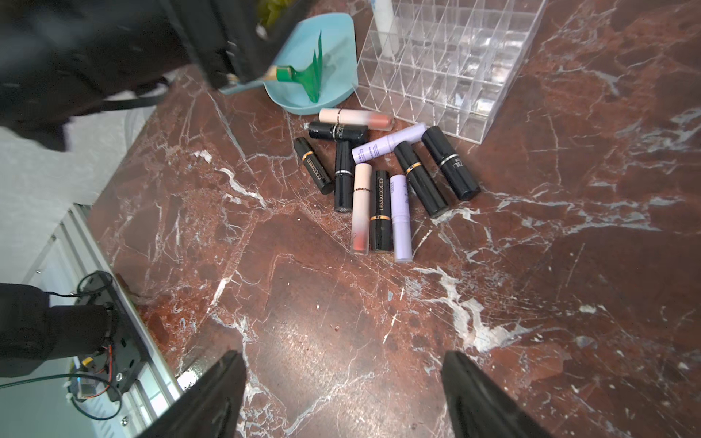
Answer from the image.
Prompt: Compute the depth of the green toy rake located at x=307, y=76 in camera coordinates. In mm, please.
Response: 340 mm

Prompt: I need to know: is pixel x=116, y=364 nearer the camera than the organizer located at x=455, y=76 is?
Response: no

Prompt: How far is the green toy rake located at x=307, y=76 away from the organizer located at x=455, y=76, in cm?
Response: 19 cm

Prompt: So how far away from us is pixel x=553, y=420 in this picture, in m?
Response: 0.17 m

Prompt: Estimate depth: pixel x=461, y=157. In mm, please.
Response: 248 mm

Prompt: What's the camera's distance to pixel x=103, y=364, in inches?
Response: 13 in

